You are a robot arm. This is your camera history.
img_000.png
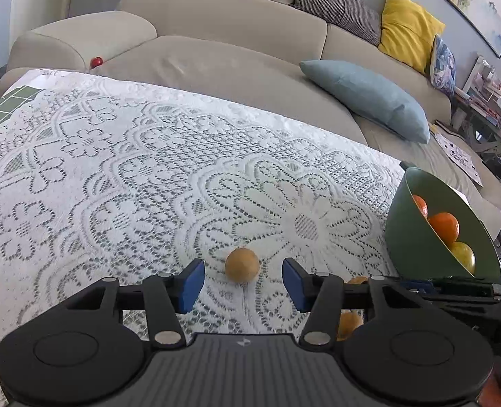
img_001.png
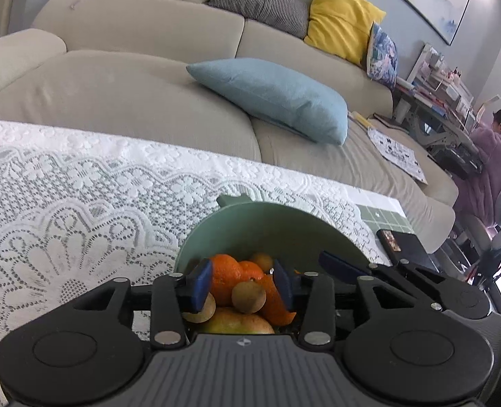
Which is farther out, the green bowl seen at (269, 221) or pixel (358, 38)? Pixel (358, 38)
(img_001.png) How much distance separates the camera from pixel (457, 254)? 128.6 centimeters
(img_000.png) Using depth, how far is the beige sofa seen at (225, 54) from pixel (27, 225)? 71.0 centimeters
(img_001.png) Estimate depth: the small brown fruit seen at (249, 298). 17.3 centimeters
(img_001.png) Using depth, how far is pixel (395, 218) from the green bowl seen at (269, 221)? 42.5 centimeters
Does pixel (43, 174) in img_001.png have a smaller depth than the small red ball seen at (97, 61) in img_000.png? Yep
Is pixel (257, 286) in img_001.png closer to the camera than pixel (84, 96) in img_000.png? Yep
